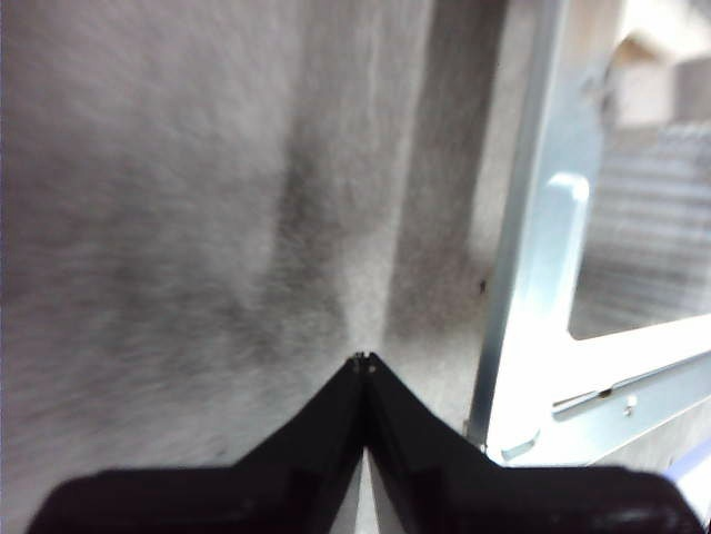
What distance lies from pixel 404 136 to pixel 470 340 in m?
0.08

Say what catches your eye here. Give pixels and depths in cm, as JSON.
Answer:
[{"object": "grey table", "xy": [167, 223], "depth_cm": 11.4}]

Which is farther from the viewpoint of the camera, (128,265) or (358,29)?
(358,29)

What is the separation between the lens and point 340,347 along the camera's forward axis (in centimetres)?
15.2

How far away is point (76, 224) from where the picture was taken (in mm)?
102

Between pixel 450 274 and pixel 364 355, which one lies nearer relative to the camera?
pixel 364 355

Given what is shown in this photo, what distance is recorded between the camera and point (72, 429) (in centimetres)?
11.0

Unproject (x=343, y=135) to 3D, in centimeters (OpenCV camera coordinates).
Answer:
(-0.6, -3.7, 13.9)

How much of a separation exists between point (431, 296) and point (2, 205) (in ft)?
0.40

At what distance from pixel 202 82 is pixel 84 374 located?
0.07 metres

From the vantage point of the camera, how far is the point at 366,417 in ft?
0.37

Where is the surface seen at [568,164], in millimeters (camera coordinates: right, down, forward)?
(76, -39, 189)

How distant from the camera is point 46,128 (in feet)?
0.32

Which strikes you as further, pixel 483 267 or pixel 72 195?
pixel 483 267

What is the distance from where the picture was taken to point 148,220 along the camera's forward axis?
0.364 ft

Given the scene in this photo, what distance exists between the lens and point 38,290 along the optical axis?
0.10 m

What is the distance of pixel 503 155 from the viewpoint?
0.597ft
